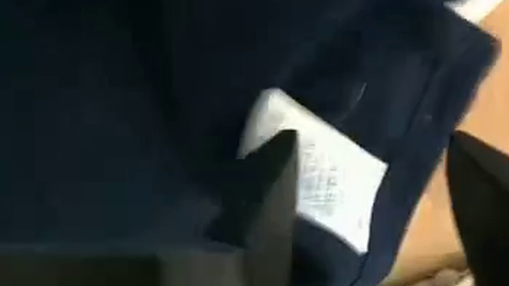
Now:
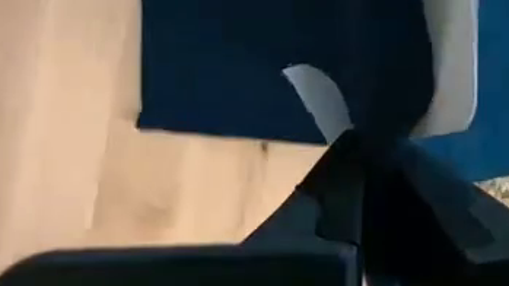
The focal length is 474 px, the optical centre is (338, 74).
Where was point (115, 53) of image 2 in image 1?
out of view
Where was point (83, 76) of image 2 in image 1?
out of view
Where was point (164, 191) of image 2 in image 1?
out of view
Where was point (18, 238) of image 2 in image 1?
out of view
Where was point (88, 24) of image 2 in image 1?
out of view
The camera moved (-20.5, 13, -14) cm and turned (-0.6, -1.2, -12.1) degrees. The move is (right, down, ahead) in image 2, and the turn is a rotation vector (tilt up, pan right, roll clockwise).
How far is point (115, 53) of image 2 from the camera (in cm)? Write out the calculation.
Same point in image 1: out of view, so can't triangulate
Depth ≈ 26.1 cm
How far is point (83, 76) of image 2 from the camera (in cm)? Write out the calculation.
Same point in image 1: out of view, so can't triangulate
Depth ≈ 26.1 cm
